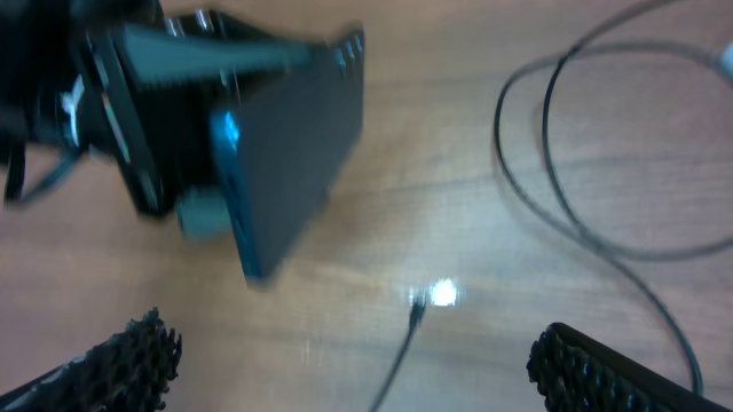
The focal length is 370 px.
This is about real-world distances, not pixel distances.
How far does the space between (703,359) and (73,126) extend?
47.0 cm

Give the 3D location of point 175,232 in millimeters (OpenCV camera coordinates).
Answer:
(-233, 35, 459)

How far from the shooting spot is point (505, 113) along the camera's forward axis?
382 mm

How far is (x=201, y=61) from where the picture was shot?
0.512ft

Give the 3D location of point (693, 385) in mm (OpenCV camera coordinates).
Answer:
(265, 145, 296)

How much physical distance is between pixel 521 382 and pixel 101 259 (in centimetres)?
51.6

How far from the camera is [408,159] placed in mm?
400

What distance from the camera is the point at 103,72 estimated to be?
16.1cm

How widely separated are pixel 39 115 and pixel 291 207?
0.154 metres

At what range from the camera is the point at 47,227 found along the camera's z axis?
520 mm

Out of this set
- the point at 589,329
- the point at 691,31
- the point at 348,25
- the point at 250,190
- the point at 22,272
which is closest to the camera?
the point at 250,190

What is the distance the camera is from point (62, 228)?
512mm

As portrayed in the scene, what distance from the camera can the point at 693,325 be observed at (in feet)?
0.998

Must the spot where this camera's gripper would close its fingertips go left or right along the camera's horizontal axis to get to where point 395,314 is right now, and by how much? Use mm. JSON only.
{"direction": "right", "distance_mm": 33}

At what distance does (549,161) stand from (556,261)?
96 mm

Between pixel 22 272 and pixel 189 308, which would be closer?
pixel 189 308

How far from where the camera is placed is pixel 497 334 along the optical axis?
0.341m

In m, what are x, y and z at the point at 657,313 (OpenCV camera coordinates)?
(0.250, 0.092, 0.312)

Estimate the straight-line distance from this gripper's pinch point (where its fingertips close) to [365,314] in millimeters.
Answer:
292

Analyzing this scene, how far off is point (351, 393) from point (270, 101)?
0.324 m

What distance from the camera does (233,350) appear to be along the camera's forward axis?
16.02 inches

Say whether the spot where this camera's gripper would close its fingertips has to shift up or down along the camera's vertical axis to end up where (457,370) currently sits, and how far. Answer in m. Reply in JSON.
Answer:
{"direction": "down", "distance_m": 0.119}

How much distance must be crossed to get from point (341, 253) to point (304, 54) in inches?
10.47

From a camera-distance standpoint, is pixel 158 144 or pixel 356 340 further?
pixel 356 340

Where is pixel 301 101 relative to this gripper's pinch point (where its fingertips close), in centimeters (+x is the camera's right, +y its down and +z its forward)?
(-2.6, -7.8, 6.1)

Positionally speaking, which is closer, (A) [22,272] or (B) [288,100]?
(B) [288,100]

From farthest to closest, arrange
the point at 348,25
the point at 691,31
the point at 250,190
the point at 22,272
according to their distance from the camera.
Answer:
the point at 22,272
the point at 348,25
the point at 691,31
the point at 250,190
